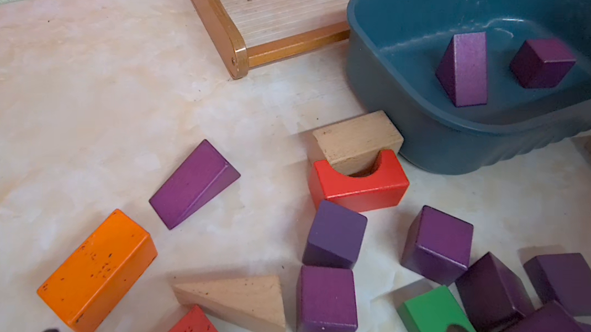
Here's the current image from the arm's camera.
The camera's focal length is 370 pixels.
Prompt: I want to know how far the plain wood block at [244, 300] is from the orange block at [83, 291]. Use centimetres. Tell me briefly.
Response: I get 8.7 centimeters.

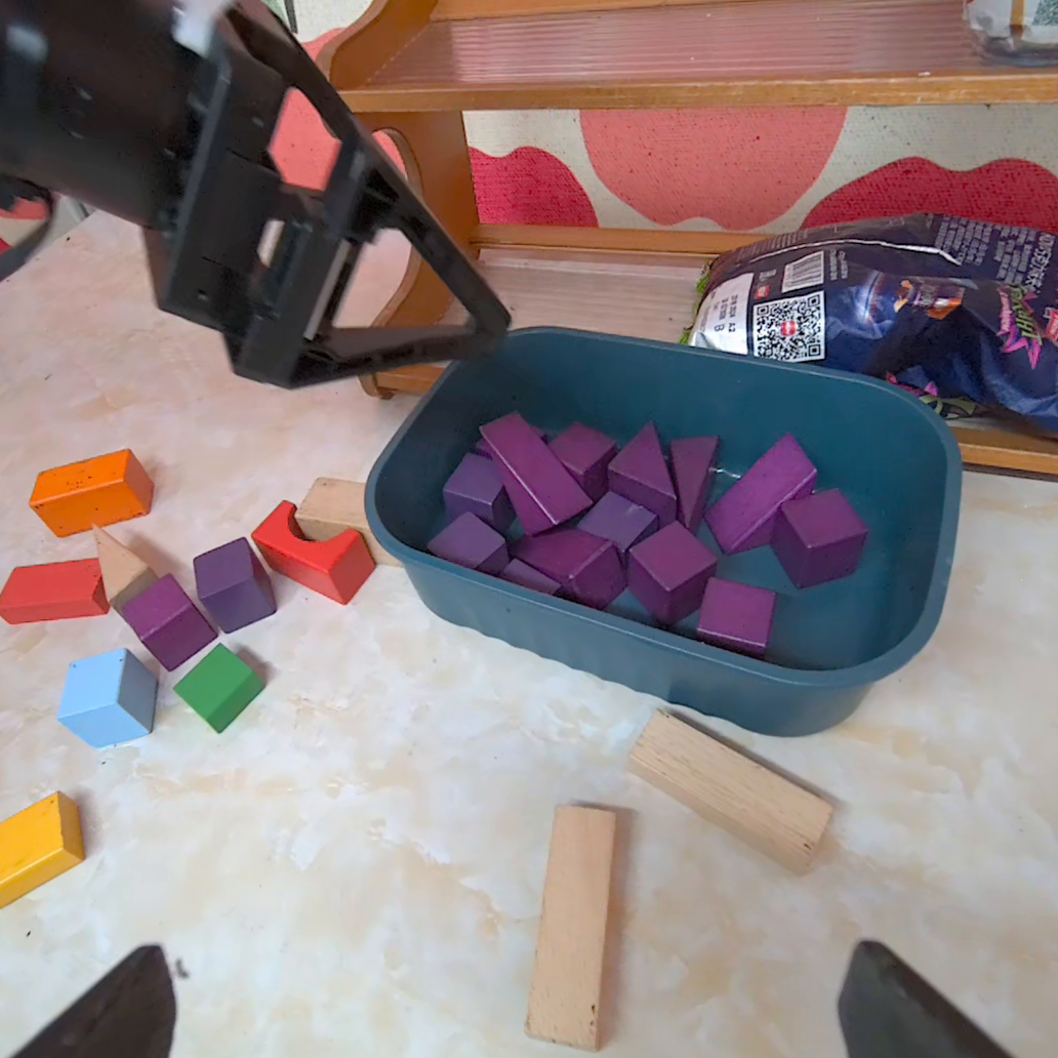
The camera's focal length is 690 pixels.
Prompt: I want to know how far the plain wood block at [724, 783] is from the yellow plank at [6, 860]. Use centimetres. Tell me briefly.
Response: I get 30.5 centimeters.

